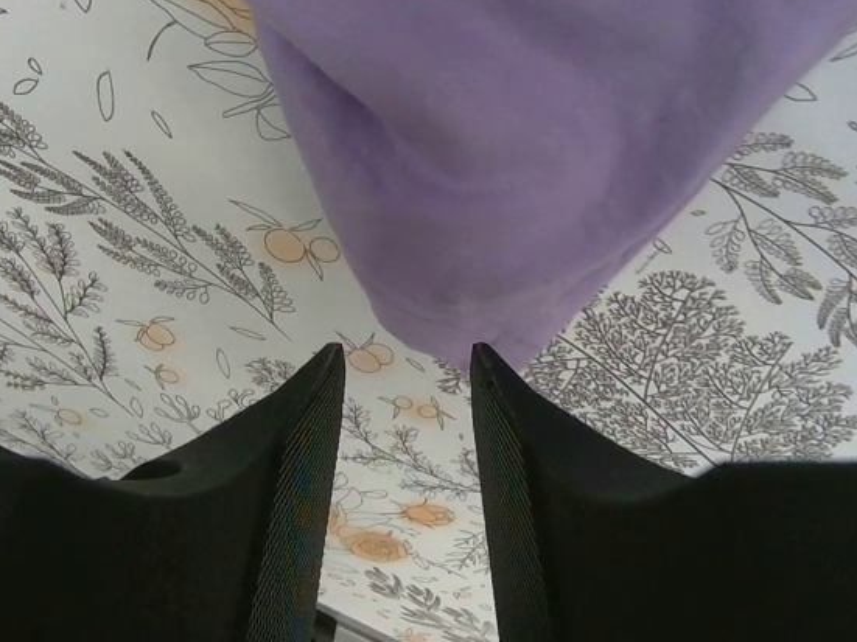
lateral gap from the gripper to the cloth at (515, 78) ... Right by 2.2 cm.
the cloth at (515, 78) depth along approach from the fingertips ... 2.8 cm.
